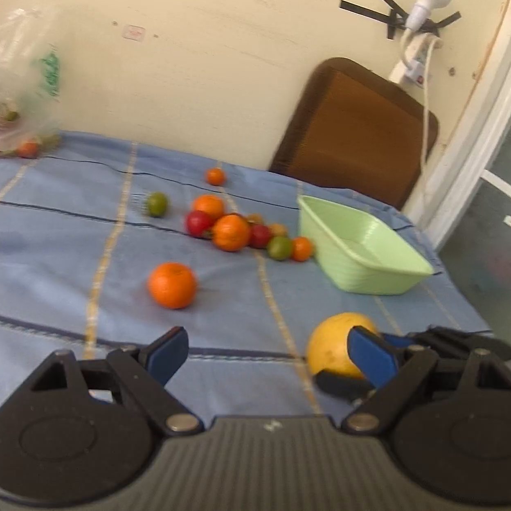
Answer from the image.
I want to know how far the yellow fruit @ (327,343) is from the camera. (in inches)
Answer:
The yellow fruit @ (327,343) sits about 8.5 in away.
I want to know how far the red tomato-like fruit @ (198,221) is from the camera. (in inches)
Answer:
The red tomato-like fruit @ (198,221) sits about 12.7 in away.
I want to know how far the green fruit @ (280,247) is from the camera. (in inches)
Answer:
The green fruit @ (280,247) sits about 13.8 in away.
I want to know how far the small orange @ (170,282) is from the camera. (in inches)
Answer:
The small orange @ (170,282) sits about 8.7 in away.
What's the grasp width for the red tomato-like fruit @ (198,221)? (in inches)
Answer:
1.2 in or so.
